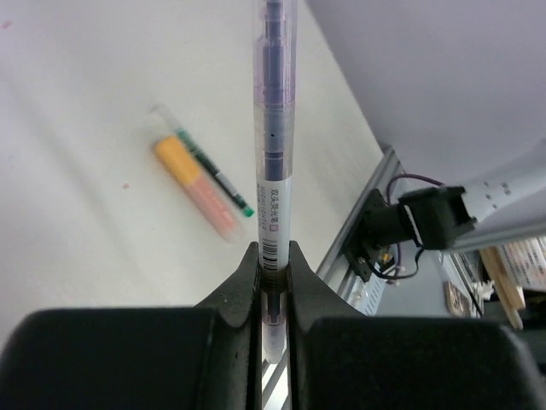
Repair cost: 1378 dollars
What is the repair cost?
1378 dollars
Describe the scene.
A black gripper holds a clear, pen-like object with a white barcode label above a pale table. An orange and pink stick-like item and a dark one with green ends lie on the table. To the right are a black device with cables and a blurry, cluttered background.
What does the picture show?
A black gripper grasps a slim, clear pen-like item over a white table where other stick-like items lie.
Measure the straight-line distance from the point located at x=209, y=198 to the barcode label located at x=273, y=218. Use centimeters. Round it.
23cm.
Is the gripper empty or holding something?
Holding something
